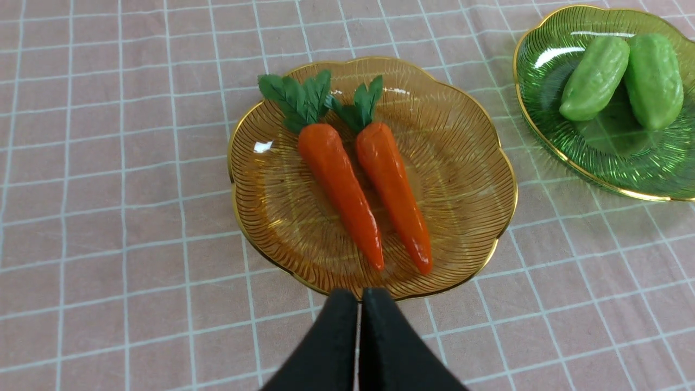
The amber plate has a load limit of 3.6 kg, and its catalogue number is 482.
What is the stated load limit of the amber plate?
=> 3.6 kg
Range to the green plate located at 548,140?
=> 456 millimetres
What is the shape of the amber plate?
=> The amber plate is roughly round with a scalloped edge.
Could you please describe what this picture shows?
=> The picture shows a view from above of an amber plate holding two orange carrots with leafy tops, a green dish holding two green items, and a dark gripper at the lower edge, all over a pale checked cloth.
Is the gap between the camera and pixel 617,156 smaller than 1000 millimetres? True or false?
=> true
For this photo, is pixel 433,336 or pixel 653,147 closer to the camera?
=> pixel 433,336
Pixel 31,124 is how far from the camera?
=> 451 millimetres
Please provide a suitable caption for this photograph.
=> Two carrots rest on an amber plate beside a green dish on a checked cloth.
